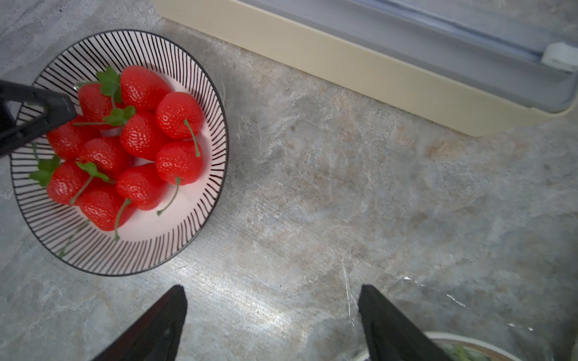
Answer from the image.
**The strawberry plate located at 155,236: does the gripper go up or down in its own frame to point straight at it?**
Down

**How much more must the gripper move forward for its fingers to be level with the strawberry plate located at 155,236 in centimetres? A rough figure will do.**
About 9 cm

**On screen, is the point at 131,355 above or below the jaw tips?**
Below

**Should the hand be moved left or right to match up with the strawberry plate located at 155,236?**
Left

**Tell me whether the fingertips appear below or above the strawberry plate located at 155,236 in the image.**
Below

